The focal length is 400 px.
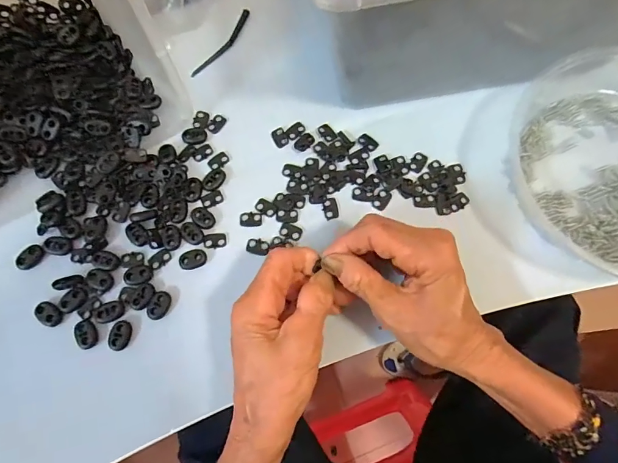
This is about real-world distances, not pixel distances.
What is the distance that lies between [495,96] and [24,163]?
408 mm

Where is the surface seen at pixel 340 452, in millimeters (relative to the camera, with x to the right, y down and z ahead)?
(74, 513, 922)

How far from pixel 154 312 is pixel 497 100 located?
33.4cm

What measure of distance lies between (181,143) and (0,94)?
0.495 ft

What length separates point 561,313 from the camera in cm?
50.3

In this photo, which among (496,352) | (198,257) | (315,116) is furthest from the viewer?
(315,116)

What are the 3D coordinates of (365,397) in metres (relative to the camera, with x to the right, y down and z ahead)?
(0.137, 0.401, 0.959)

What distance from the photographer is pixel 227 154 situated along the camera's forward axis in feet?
1.17

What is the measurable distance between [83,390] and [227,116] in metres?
0.54

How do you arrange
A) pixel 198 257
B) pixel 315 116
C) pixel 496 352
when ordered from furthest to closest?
1. pixel 315 116
2. pixel 198 257
3. pixel 496 352

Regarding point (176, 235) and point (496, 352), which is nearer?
point (496, 352)

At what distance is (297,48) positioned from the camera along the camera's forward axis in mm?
379

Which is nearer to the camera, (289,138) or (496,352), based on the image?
(496,352)

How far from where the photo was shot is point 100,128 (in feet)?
1.14

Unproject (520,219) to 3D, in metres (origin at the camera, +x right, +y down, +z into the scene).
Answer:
(0.170, -0.009, 0.318)

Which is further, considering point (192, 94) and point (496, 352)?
point (192, 94)

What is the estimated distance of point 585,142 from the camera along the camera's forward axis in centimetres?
33.8

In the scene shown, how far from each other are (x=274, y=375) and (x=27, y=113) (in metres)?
0.30

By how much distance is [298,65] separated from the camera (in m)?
0.38

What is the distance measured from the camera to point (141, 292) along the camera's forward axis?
0.32m

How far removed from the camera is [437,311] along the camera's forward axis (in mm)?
241

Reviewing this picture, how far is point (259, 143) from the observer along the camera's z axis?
0.36 meters

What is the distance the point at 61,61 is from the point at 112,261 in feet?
0.62
